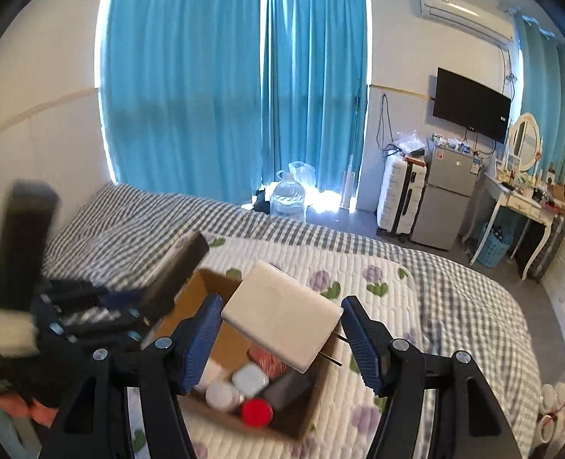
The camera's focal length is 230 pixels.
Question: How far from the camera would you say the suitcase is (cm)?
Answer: 146.0

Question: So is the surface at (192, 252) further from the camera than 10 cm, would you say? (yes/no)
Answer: yes

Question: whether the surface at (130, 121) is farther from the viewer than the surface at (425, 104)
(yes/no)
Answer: no

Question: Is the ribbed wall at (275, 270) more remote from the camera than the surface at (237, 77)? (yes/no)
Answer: ribbed wall not visible

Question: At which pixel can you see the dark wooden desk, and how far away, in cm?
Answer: not in this picture

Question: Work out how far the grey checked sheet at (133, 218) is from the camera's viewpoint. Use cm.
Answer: 57.4

